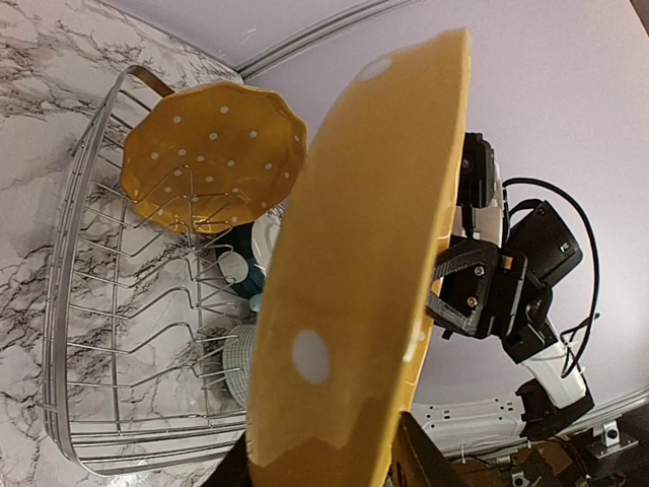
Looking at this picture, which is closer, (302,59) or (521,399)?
(521,399)

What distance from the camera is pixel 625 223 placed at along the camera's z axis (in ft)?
1.70

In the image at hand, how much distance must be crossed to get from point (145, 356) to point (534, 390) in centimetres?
53.7

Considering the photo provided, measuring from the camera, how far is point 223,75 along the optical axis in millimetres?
615

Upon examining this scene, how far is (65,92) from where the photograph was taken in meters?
0.26

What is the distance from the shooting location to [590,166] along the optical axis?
53.1 centimetres

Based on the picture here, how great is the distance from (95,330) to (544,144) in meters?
0.75

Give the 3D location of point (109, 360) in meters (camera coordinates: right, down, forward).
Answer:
(-0.198, 0.098, 0.250)

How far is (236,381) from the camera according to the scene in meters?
0.34

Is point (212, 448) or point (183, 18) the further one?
point (183, 18)

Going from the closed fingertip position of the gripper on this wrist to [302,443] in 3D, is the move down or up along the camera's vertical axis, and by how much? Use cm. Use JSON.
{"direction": "up", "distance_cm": 1.9}

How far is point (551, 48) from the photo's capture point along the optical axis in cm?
52.1

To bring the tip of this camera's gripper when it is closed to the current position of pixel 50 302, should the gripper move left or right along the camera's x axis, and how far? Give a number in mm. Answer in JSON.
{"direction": "left", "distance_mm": 231}

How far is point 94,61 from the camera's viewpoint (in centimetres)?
30.7

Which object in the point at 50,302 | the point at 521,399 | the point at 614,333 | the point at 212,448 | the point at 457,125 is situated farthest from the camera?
the point at 614,333

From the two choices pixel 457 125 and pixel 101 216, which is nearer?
pixel 457 125

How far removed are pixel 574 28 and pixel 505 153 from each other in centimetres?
34.9

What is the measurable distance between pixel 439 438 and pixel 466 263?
38.0 cm

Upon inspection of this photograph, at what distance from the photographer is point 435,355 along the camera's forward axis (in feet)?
2.20

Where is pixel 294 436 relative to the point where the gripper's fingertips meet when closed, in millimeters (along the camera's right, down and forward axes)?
(-7, -20, -38)

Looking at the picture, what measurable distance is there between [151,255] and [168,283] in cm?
3.7

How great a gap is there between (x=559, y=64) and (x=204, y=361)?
2.663 ft

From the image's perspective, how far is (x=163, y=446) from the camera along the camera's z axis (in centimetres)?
26.6

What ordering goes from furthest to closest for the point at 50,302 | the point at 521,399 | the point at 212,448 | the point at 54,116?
the point at 521,399 > the point at 212,448 > the point at 54,116 > the point at 50,302

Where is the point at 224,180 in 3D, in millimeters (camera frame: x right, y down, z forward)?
(-116, -76, 355)

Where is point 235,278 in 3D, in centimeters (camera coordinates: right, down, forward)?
(-11.5, 3.4, 40.1)

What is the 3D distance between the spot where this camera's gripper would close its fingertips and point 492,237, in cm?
19.9
